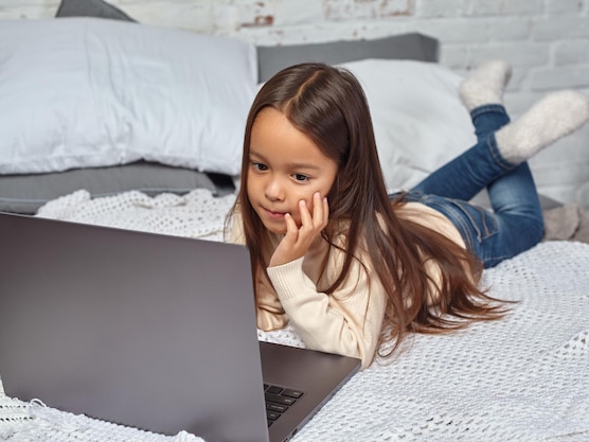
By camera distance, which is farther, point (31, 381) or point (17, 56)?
point (17, 56)

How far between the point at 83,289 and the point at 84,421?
0.17 m

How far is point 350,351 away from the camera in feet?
3.53

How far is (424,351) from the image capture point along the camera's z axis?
1.11 meters

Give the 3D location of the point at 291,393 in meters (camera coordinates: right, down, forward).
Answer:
(0.00, 0.21, 0.98)

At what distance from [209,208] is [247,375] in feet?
2.81

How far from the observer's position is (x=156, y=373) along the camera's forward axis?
33.6 inches

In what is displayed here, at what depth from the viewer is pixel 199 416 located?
0.85 metres

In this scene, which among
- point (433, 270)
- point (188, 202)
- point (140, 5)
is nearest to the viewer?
point (433, 270)

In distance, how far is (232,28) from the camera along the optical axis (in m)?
2.30

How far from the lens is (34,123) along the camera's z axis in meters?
1.67

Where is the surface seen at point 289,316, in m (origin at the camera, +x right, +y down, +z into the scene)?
(-0.01, 0.13, 1.07)

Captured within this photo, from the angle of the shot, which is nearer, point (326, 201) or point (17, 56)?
point (326, 201)

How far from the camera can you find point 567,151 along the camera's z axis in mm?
2734

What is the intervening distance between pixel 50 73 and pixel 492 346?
3.66 ft

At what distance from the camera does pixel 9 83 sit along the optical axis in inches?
66.9

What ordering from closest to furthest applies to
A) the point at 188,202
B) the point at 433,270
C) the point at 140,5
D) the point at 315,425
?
the point at 315,425 → the point at 433,270 → the point at 188,202 → the point at 140,5

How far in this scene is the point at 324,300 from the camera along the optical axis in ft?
3.52

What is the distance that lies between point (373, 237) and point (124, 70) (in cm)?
91

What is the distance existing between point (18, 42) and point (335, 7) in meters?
0.98

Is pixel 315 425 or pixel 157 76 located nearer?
pixel 315 425

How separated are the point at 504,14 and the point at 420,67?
2.18 feet

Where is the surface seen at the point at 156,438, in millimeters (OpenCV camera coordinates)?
(-155, 244, 893)
